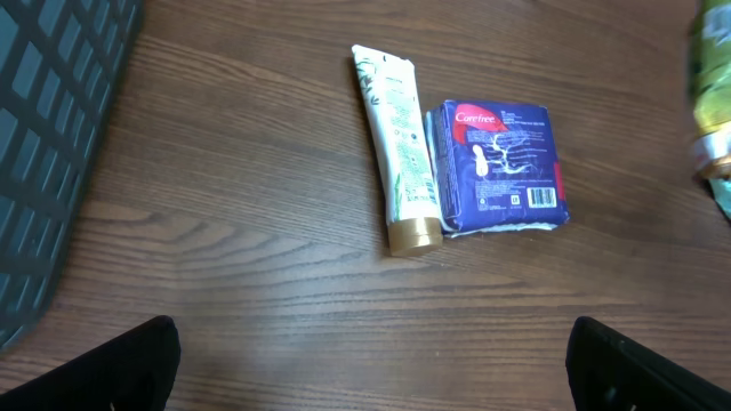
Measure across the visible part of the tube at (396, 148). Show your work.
True size ≈ 4.7 cm
Edge pixels: (377, 152), (425, 143)
Apparent size = √((425 − 377)² + (152 − 143)²) = 49 px
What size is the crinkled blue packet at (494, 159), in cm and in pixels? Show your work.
True size ≈ 12.4 cm
Edge pixels: (484, 102), (507, 230)
Apparent size = √((507 − 484)² + (230 − 102)²) = 130 px
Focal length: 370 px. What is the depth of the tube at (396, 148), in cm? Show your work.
Distance = focal length × true size / apparent size = 370 × 4.7 / 49 = 35.5 cm
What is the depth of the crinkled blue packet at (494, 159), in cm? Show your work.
Distance = focal length × true size / apparent size = 370 × 12.4 / 130 = 35.3 cm
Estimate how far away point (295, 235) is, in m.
0.335
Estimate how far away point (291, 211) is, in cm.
33.9
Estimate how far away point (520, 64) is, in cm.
45.7
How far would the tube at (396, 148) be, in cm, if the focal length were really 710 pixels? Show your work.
Distance = focal length × true size / apparent size = 710 × 4.7 / 49 = 68.1 cm
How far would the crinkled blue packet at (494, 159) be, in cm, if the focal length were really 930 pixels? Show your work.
Distance = focal length × true size / apparent size = 930 × 12.4 / 130 = 88.7 cm
